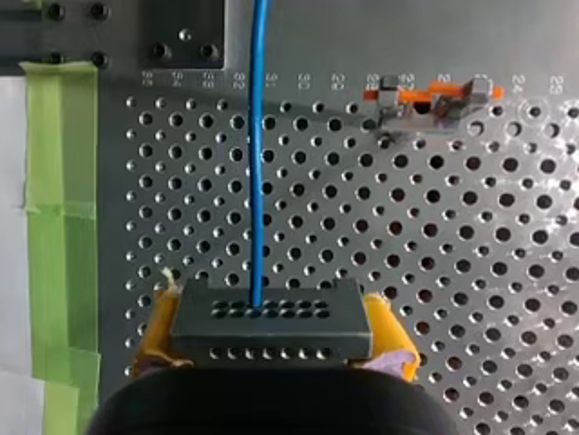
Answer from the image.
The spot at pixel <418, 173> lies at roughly 32.7 centimeters from the camera.
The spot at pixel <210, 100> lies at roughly 34.0 centimeters from the camera.
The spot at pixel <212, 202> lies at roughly 34.6 centimeters from the camera.
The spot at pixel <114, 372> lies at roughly 36.9 centimeters from the camera.
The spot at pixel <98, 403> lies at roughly 37.3 centimeters from the camera.
